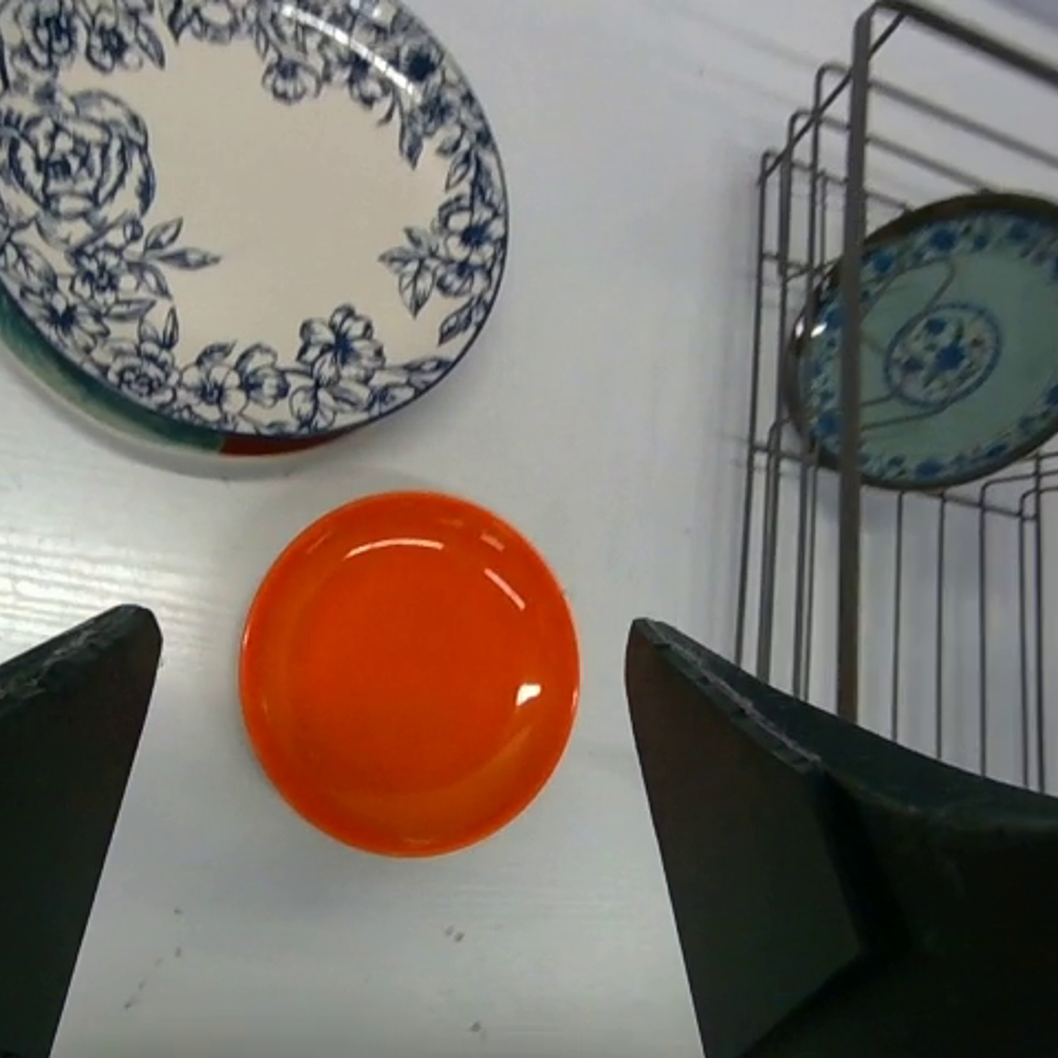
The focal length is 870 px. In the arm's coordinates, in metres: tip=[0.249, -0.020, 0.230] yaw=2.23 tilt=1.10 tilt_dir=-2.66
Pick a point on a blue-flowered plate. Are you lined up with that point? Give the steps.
Blue-flowered plate: at (236, 203)
Where the gripper would land, going straight down: (232, 667)
Gap right in the picture ≈ -0.011 m
Gap up in the picture ≈ 0.185 m
Picture right, in the arm's axes = (cos(yaw), sin(yaw)) = (cos(2.23), sin(2.23)) = (-0.612, 0.790)
Picture up, in the arm's axes = (-sin(yaw), cos(yaw)) = (-0.790, -0.612)
Move = gap right × picture right + gap up × picture up = -0.011 × (-0.612, 0.790) + 0.185 × (-0.790, -0.612) = (-0.139, -0.122) m
Target = tip + move = (0.249, -0.020) + (-0.139, -0.122) = (0.110, -0.142) m
Distance to move = √((-0.139)² + (-0.122)²) = 0.185 m
Lined up (within 0.02 m)? 0.185 ≥ 0.02, so no
